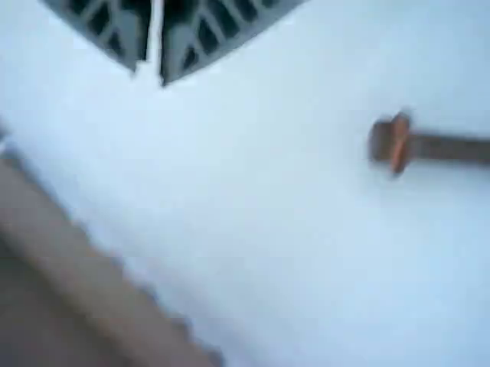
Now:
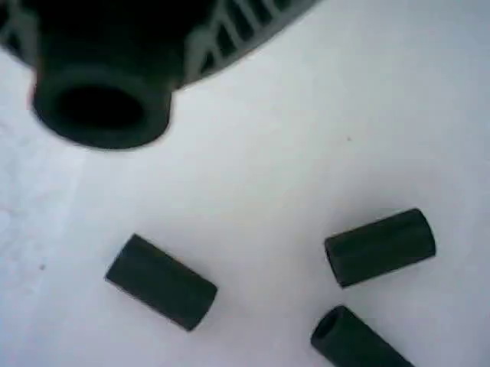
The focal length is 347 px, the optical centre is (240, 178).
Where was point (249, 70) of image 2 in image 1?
[293, 300]
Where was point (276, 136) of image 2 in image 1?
out of view
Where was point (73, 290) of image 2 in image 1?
out of view
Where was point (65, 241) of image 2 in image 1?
out of view
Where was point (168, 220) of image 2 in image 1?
out of view
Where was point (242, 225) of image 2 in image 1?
out of view
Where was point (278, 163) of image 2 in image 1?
out of view
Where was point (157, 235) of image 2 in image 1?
out of view
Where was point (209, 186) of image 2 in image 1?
out of view
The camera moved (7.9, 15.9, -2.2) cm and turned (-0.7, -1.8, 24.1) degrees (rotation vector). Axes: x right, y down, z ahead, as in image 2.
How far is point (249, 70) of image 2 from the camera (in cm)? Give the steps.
Same point in image 1: (293, 300)
Lens distortion: small
Corrected for the turn = (293, 300) rotated by (0.7, 1.8, -24.1) degrees = (348, 262)
Parallax in y = 262 − 70 = 192 px
Pixels from centre = 262 − 178 = 84 px
Depth = (focal length × move down − pixels from centre × move ahead) ÷ parallax = (347 × 15.9 − 84 × (-2.2)) ÷ 192 = (5517.3 − (-184.8)) ÷ 192 = 5702.1 ÷ 192 = 29.7 cm
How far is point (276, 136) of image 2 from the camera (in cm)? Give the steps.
Same point in image 1: out of view, so can't triangulate
Depth ≈ 28.9 cm
